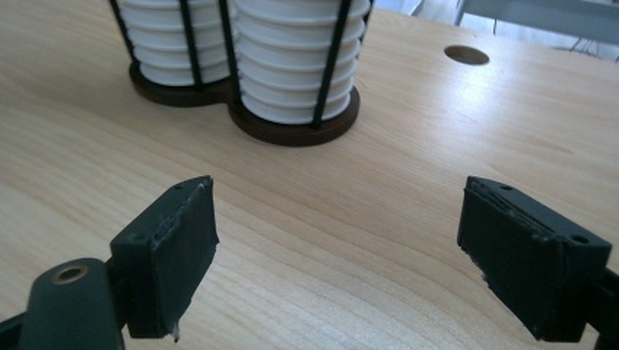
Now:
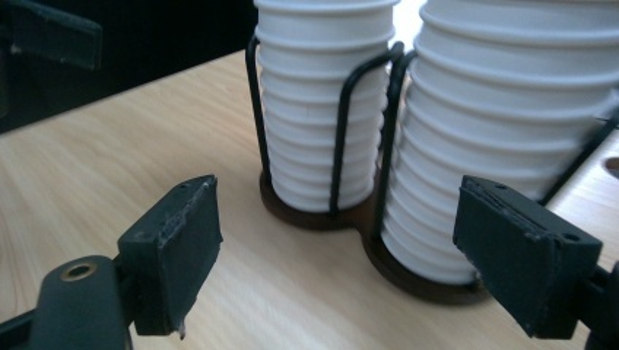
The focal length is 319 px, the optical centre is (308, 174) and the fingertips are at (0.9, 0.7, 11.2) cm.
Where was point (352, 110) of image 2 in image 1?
out of view
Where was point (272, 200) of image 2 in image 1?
[142, 83]
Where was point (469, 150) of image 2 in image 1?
out of view
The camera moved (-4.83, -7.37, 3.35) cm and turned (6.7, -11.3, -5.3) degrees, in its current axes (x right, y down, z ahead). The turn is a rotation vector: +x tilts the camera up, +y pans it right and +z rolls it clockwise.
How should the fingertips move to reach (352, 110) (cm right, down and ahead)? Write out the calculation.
In image 1: out of view, so can't triangulate
Estimated depth ≈ 19.0 cm
Right of the camera = (x − centre x) × depth / focal length = (352 − 308) × 19.0 / 319 = 2.6 cm
Down from the camera = (y − centre y) × depth / focal length = (110 − 174) × 19.0 / 319 = -3.8 cm
From the fingertips = (right, down, depth) − fingertips = (2.6, -3.8, 19.0) − (0.9, 0.7, 11.2) = (1.7, -4.5, 7.8) cm
Between the fingers? no
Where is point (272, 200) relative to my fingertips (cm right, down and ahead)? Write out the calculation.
In image 1: (142, 83)
Lens distortion: small
Corrected for the turn = (142, 83) rotated by (-6.7, 11.3, 5.3) degrees = (225, 117)
Shift in y = 117 − 200 = -83 px
Pixels from centre = 117 − 174 = -57 px
Depth = (focal length × move down − pixels from centre × move ahead) / shift = (319 × (-7.37) − (-57) × 3.35) / (-83) = (-2351.03 − (-190.95)) / (-83) = -2160.08 / (-83) = 26.0 cm
Right of the camera = (x − centre x) × depth / focal length = (272 − 308) × 26.0 / 319 = -2.9 cm
Down from the camera = (y − centre y) × depth / focal length = (200 − 174) × 26.0 / 319 = 2.1 cm
From the fingertips = (right, down, depth) − fingertips = (-2.9, 2.1, 26.0) − (0.9, 0.7, 11.2) = (-3.8, 1.4, 14.8) cm
Between the fingers? no
